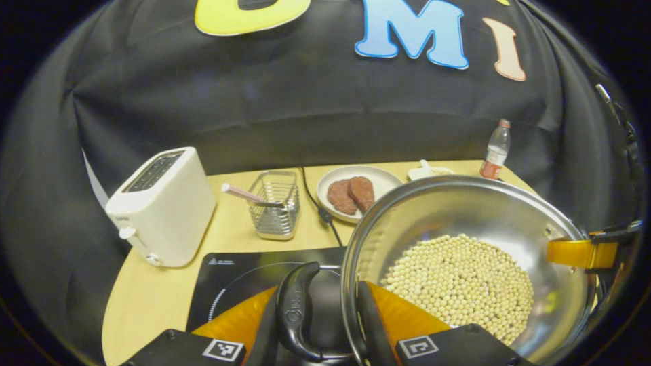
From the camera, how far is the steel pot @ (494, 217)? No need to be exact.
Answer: 215 millimetres
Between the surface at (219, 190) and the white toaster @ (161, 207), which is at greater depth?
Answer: the surface at (219, 190)
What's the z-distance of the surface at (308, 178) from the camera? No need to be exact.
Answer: 606 millimetres
